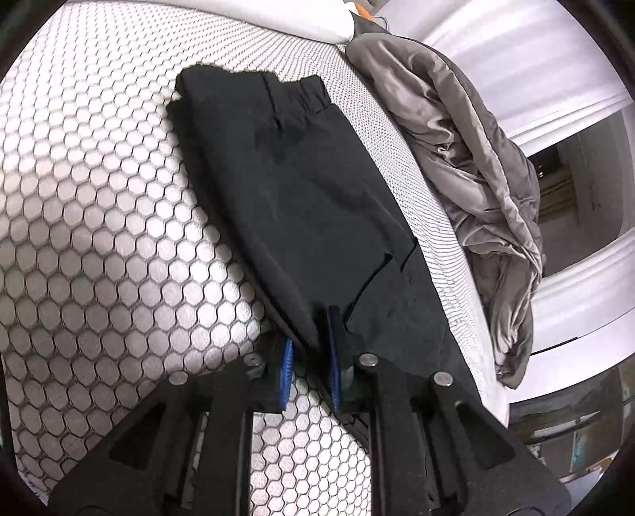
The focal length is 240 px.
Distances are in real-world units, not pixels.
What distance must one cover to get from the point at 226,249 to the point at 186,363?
0.228ft

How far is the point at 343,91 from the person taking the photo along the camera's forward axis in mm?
383

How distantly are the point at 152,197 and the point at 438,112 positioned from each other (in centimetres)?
61.3

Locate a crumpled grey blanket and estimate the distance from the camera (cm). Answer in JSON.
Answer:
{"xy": [456, 138], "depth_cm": 48.0}

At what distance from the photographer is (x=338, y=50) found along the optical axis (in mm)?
486

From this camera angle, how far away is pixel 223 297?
13.2cm

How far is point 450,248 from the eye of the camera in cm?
56.2

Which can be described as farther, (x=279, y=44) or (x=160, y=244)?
(x=279, y=44)

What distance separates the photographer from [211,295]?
0.127 meters

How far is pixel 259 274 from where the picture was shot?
12.4 centimetres

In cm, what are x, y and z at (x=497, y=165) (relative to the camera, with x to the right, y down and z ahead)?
(45.3, -21.6, 44.1)

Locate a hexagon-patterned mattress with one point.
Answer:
(99, 199)

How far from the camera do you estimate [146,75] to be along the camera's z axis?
0.393ft

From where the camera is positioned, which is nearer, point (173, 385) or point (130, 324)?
point (173, 385)

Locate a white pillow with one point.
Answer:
[278,15]

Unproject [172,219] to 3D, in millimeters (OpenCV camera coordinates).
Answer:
(-77, -19, 121)

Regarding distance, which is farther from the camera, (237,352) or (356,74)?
(356,74)

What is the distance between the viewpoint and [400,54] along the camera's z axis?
408 millimetres

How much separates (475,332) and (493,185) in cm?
40.3

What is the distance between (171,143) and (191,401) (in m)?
0.147
